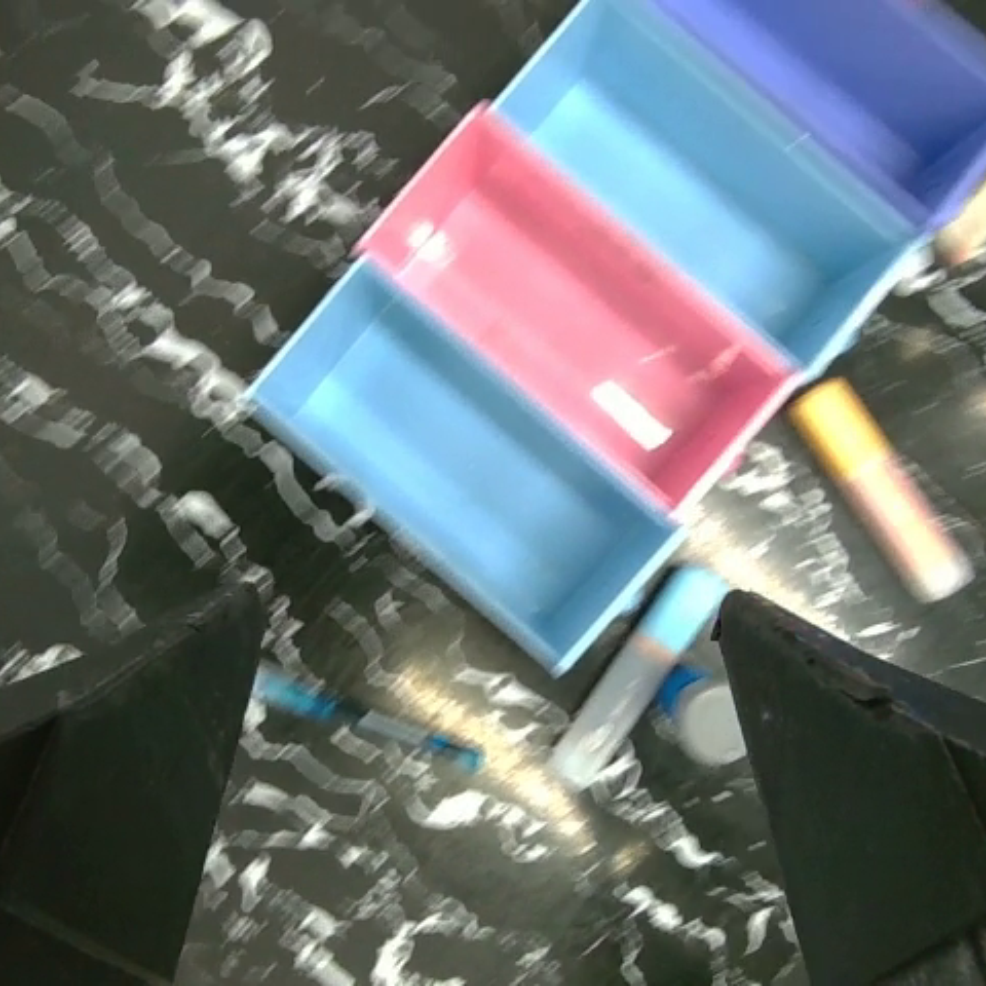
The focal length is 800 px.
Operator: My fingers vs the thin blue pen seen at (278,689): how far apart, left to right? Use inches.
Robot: left by 4.1 inches
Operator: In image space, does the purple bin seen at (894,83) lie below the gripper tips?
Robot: no
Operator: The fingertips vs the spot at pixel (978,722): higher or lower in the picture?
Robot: higher
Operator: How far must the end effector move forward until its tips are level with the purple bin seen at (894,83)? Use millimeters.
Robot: about 294 millimeters
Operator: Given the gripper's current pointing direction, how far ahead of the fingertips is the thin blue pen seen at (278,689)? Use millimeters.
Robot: about 95 millimeters
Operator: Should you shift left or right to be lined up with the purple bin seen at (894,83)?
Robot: right
